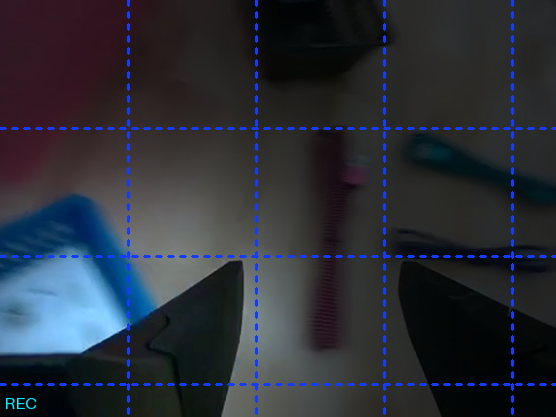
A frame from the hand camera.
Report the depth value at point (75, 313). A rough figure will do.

193 mm

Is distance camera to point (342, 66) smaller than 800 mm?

yep

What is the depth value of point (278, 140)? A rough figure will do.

294 mm

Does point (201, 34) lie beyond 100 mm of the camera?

yep

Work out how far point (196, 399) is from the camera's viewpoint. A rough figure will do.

68 mm

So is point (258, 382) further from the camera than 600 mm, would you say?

nope

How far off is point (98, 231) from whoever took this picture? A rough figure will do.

197 mm

